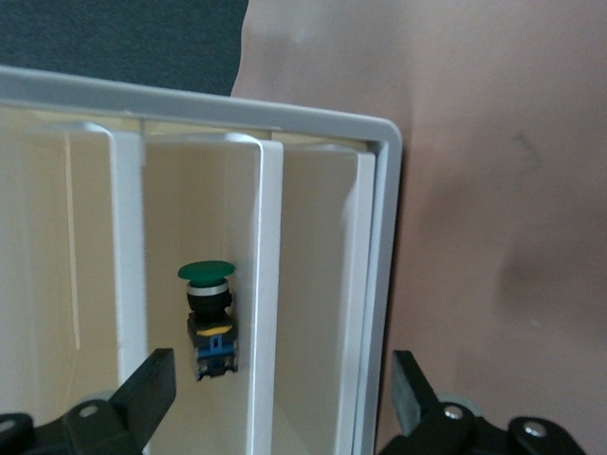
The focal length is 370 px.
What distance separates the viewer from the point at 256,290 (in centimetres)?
19.4

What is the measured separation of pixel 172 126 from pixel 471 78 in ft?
0.50

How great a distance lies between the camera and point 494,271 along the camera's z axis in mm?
174

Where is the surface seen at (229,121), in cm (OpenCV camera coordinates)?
(-3.7, -5.3, 17.7)

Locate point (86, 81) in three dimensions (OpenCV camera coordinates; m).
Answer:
(-0.091, -0.062, 0.151)

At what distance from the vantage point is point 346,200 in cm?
23.8

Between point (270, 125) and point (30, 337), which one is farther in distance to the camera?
point (30, 337)

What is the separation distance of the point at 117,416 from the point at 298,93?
1.082 feet

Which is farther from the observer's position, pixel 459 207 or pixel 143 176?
pixel 459 207

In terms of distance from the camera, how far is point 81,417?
0.339ft

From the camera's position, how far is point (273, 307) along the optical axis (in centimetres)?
19.8

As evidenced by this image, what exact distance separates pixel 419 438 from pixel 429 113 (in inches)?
6.92

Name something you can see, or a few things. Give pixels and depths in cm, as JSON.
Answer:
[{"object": "green button", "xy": [209, 318], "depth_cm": 25.8}]

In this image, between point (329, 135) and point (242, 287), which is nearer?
point (329, 135)

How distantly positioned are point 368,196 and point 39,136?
9.88 inches

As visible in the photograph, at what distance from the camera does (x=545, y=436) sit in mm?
93

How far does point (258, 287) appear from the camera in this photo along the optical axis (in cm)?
19.4

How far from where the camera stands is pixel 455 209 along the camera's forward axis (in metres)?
0.20
